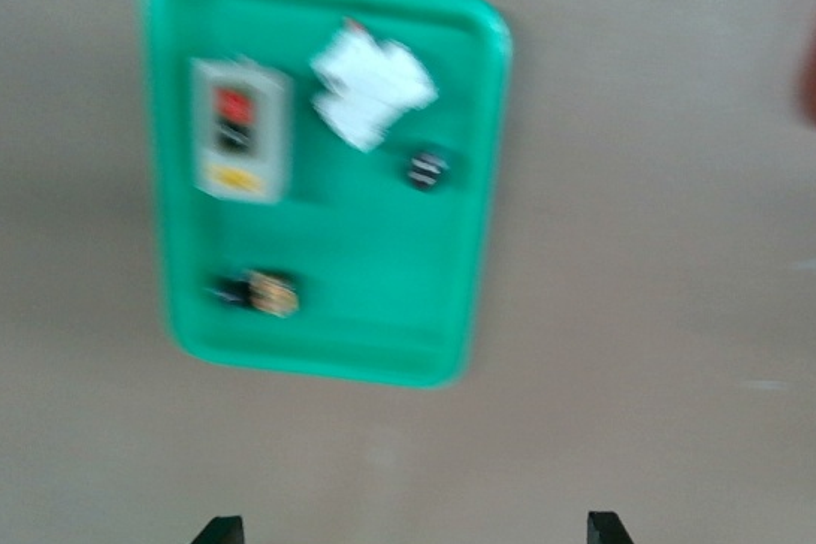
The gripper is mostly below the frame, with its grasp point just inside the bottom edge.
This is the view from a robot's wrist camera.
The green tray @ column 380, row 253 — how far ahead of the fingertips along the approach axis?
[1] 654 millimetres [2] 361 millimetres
2
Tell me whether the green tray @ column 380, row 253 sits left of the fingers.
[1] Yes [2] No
1
